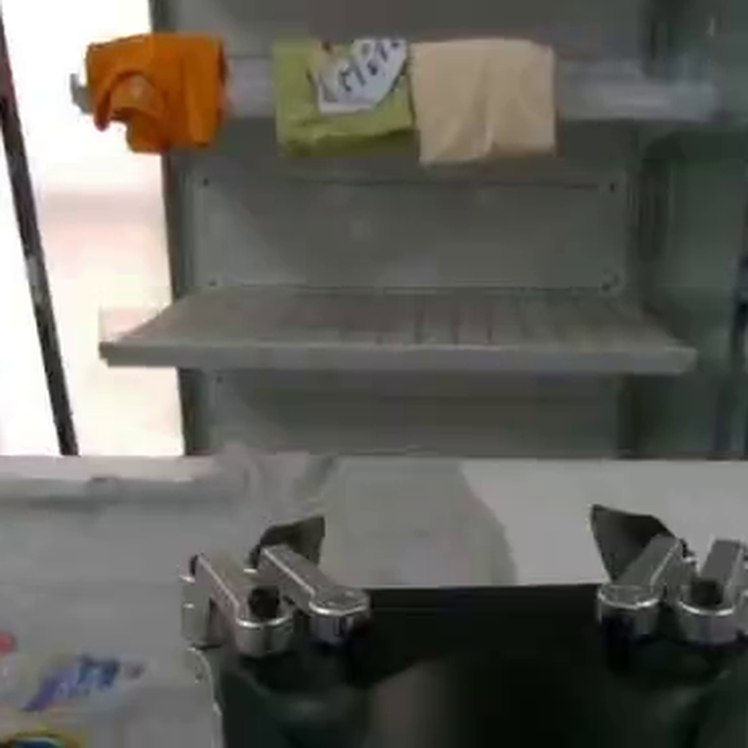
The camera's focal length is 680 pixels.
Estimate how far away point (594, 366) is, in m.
1.013
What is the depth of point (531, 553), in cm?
38.6
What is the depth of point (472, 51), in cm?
90.0
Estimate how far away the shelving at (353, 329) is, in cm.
111.8
